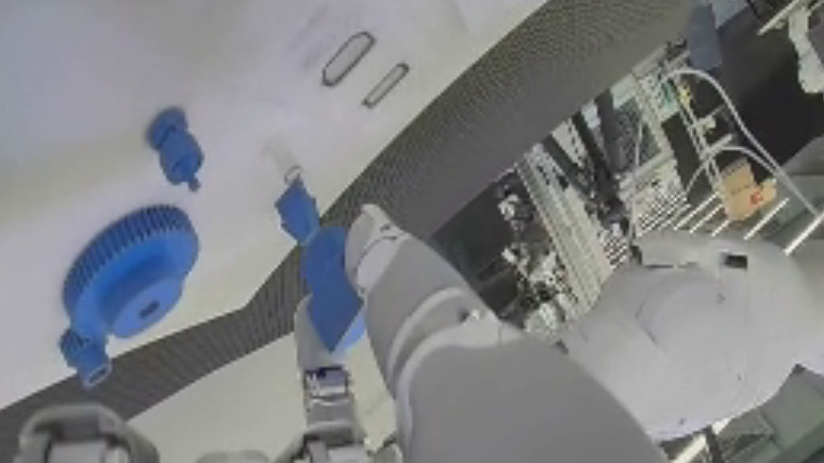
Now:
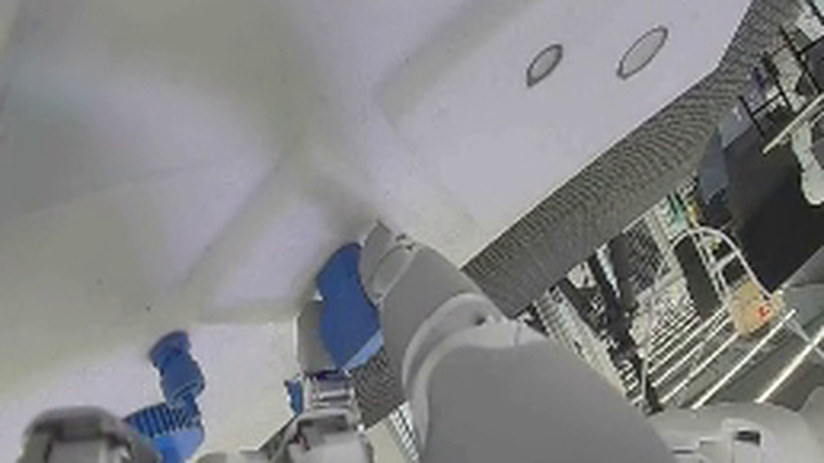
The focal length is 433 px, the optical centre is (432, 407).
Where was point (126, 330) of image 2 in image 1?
[124, 91]
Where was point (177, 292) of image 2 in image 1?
[175, 48]
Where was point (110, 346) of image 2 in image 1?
[107, 110]
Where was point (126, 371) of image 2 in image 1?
[121, 150]
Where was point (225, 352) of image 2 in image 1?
[218, 144]
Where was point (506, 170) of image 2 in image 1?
out of view
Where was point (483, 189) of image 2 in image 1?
out of view
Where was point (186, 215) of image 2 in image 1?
out of view
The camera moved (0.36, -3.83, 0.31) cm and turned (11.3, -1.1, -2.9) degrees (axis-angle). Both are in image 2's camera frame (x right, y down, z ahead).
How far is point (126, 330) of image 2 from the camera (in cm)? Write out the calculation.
Same point in image 1: (124, 91)
Lens distortion: too large to triangulate
Estimated depth: about 10.0 cm
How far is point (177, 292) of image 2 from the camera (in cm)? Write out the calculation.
Same point in image 1: (175, 48)
Lens distortion: too large to triangulate
Estimated depth: about 10.4 cm
